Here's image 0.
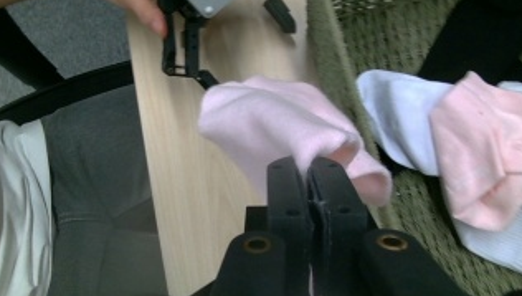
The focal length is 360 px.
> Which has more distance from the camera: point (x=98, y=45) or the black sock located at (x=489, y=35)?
Point (x=98, y=45), I'd say.
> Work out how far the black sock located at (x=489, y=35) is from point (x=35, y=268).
roughly 52.1 cm
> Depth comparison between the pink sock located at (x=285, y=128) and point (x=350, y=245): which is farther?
The farther one is the pink sock located at (x=285, y=128).
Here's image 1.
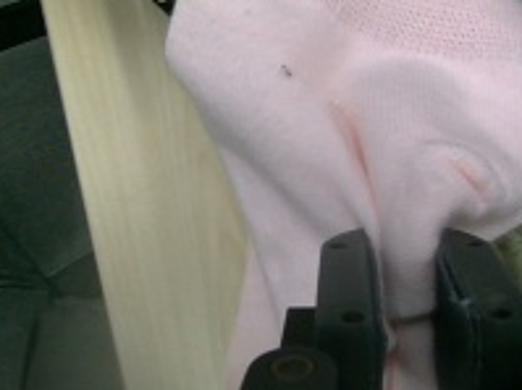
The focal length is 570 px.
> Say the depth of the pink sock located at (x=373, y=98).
11.8 cm, roughly.
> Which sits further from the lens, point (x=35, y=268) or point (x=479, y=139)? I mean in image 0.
Point (x=35, y=268), it's more distant.
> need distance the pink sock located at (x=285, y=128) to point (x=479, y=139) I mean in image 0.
23.1 cm or so.
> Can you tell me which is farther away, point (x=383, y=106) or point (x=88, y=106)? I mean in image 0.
I'd go with point (x=88, y=106).
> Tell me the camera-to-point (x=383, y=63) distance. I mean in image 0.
Around 35.7 cm.
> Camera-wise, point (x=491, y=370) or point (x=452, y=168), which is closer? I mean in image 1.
Closer: point (x=491, y=370)
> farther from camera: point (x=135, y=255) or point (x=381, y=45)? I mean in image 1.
That's point (x=135, y=255).
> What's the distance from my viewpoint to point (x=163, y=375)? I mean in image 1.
About 29.6 cm.
